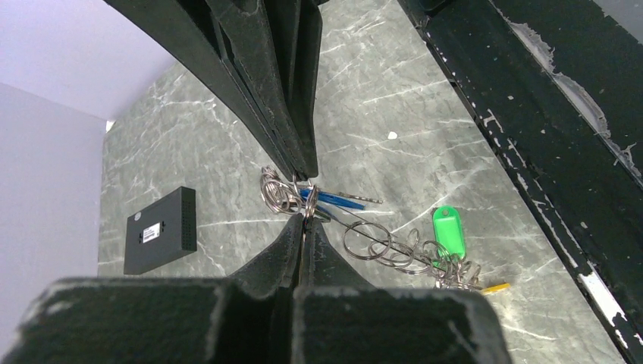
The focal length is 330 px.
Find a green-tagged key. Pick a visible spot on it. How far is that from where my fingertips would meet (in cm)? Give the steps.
Where the fingertips would meet: pixel (307, 222), depth ≈ 14.9 cm
Green-tagged key: pixel (447, 224), depth ≈ 27.2 cm
Forward = object depth - fingertip depth = 27.2 - 14.9 = 12.3 cm
Right of the fingertips ≈ 11.2 cm
Down from the fingertips ≈ 1.6 cm
Straight-line distance = √(forward² + right² + down²) = √(12.3² + 11.2² + 1.6²) = 16.7 cm
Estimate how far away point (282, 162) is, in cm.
14.3
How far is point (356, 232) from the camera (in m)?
0.338
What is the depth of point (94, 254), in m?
0.657
